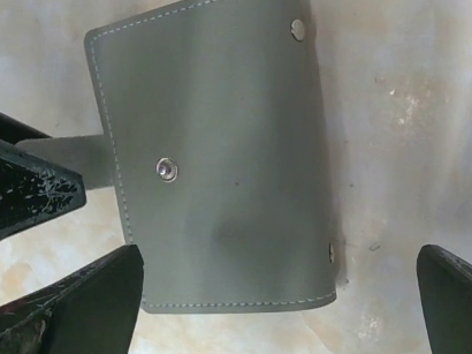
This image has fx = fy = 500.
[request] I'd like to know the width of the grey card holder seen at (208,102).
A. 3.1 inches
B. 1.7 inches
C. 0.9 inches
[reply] A
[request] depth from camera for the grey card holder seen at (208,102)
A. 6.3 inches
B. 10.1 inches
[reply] A
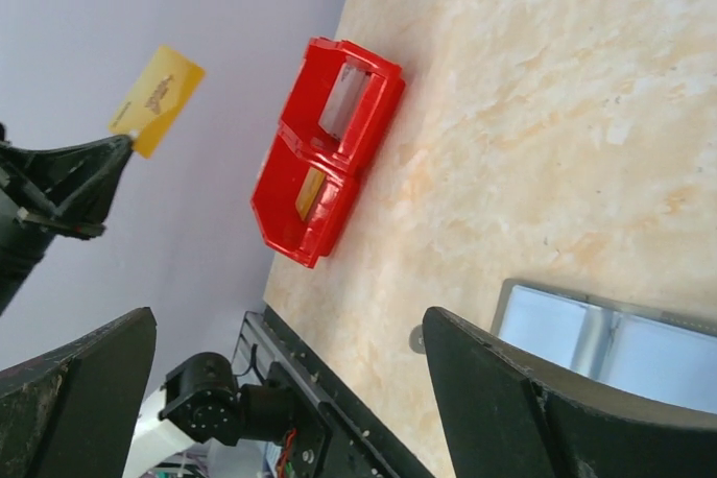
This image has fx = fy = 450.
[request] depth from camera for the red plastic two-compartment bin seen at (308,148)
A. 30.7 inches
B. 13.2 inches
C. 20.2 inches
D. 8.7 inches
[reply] C
